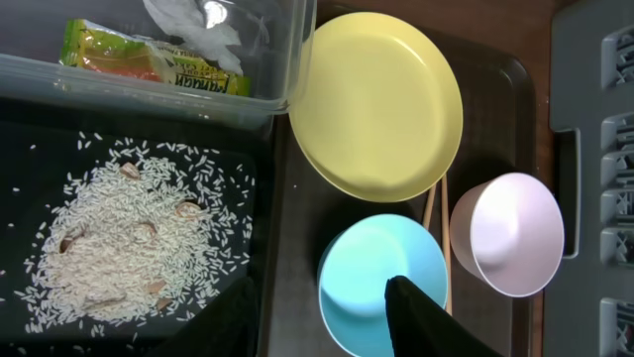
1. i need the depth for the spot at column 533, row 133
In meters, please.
Looks like 0.379 m.
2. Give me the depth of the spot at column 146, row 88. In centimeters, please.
Its depth is about 17.2 cm.
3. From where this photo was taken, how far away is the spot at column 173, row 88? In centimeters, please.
Its depth is about 17.6 cm.
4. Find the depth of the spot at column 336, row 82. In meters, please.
It's roughly 0.313 m from the lens.
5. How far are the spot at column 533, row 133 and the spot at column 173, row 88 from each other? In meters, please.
Approximately 0.391 m.
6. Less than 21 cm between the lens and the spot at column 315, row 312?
No.
